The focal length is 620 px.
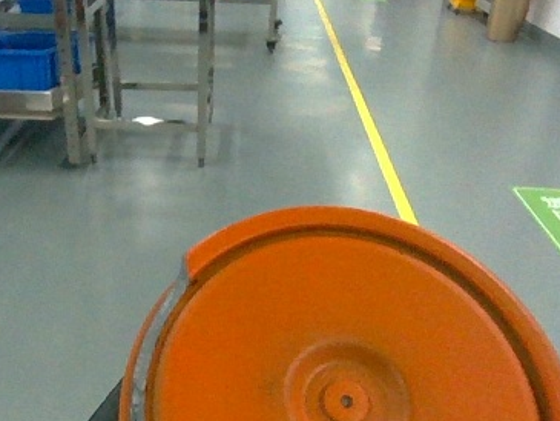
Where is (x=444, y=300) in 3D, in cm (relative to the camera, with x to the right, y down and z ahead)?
(1.8, 1.0, 6.9)

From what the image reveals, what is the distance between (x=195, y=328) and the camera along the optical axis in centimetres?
6.8

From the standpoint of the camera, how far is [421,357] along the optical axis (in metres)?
0.069

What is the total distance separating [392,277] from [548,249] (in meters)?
2.310

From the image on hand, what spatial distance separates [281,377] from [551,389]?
28 mm

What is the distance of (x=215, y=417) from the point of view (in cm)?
6.6

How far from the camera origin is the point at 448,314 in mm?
69

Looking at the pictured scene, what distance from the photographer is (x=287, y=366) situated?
0.069 meters

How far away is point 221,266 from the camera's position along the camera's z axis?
6.9 cm

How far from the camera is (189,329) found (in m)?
0.068

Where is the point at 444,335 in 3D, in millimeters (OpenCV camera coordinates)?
(18, 14, 69)

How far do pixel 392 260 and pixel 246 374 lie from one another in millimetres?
20

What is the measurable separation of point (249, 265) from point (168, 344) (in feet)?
0.042

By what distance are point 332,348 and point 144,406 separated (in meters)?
0.022

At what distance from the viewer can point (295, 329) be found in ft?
0.229

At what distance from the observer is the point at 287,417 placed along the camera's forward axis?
0.222ft

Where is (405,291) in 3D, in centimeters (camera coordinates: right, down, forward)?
(1.4, 0.9, 6.9)
